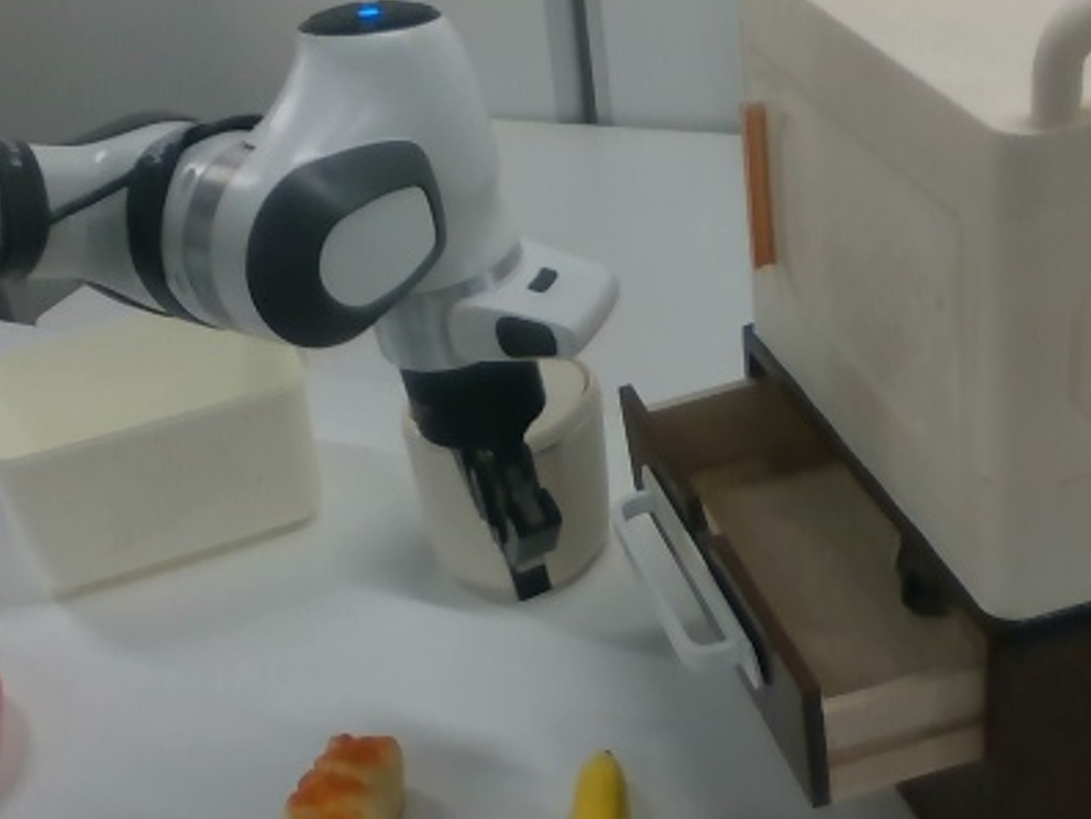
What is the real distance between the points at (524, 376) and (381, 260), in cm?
14.5
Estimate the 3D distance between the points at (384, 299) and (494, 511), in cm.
19.9
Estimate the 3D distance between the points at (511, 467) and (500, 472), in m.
0.008
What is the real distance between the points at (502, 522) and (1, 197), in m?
0.332
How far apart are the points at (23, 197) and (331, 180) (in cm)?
14.3
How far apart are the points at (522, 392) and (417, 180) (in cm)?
15.6
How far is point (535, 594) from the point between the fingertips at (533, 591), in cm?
1.3
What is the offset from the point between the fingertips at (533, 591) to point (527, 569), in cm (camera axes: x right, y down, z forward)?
-0.3, -1.4, -2.6
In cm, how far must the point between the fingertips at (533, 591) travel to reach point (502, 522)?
6.9
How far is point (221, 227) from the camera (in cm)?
74.9
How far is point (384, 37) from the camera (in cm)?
76.9
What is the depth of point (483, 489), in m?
0.929
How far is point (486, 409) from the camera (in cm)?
88.4
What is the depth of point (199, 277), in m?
0.768
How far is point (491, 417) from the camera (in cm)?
88.7
